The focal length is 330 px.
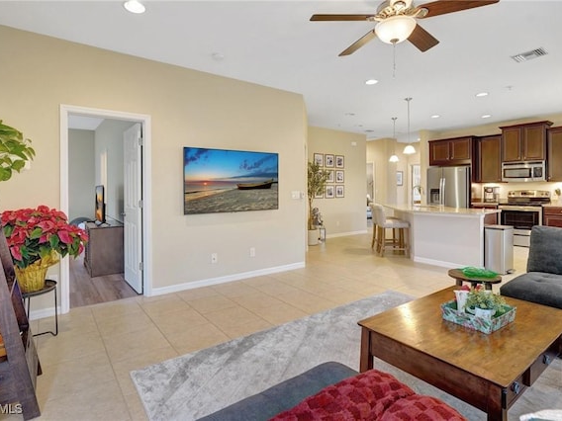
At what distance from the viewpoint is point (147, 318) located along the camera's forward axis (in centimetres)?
319

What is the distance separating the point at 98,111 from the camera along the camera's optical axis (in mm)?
3447

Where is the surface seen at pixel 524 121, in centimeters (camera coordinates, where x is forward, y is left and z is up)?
(743, -542, 200)

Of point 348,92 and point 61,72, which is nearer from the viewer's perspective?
point 61,72

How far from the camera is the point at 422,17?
2.51 m

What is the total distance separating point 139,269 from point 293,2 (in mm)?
3365

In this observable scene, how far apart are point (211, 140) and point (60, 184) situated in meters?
1.80

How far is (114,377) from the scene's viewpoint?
2.19 meters

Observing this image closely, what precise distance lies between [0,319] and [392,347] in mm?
2076

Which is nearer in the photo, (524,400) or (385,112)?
(524,400)

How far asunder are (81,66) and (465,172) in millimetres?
7961

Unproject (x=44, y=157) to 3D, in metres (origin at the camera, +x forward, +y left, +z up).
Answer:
(3.19, 2.38, 0.53)

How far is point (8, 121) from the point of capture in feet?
9.89

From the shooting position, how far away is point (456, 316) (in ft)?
6.35

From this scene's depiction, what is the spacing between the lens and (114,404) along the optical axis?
1.91m

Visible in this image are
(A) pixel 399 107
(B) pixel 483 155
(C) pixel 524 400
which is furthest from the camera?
(B) pixel 483 155

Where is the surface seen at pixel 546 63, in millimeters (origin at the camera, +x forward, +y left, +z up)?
(4181, -3319, 1839)

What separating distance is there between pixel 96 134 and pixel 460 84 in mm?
7668

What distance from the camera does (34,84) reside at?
312cm

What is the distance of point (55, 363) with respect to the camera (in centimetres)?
234

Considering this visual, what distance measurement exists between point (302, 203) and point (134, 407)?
3844 millimetres

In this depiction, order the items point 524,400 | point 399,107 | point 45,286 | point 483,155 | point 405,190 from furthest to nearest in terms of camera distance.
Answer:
point 405,190
point 483,155
point 399,107
point 45,286
point 524,400

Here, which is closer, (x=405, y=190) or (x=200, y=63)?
(x=200, y=63)
